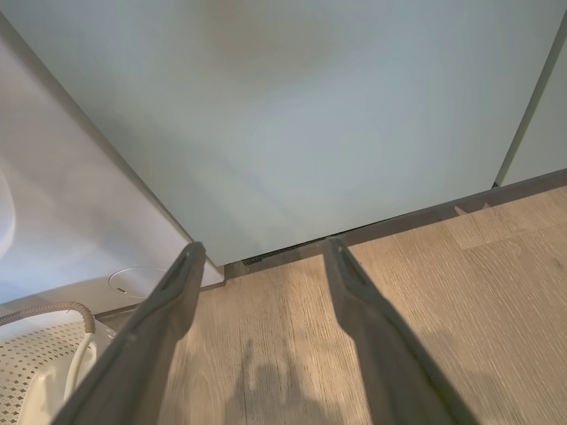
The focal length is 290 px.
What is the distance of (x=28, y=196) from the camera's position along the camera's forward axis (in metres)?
0.277

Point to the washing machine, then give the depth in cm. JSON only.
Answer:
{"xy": [35, 195], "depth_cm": 27.9}

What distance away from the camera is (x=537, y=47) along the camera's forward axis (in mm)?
261

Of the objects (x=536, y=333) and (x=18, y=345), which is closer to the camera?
(x=536, y=333)

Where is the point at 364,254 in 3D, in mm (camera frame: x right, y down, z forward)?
(139, 73, 501)

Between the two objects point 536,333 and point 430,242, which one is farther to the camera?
point 430,242

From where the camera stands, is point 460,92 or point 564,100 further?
point 564,100

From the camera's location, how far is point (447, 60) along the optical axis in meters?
0.254

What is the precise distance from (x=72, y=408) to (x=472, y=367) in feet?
1.498

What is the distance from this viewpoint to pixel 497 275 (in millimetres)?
433

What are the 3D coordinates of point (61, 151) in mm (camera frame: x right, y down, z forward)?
(-203, -55, 247)

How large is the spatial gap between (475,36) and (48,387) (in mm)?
786

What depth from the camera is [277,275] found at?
50.9cm

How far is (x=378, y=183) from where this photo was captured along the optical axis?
0.367 metres

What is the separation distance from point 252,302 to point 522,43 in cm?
46.7

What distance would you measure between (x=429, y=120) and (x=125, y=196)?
331 millimetres

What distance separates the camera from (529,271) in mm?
425

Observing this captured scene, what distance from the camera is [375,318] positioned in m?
0.074
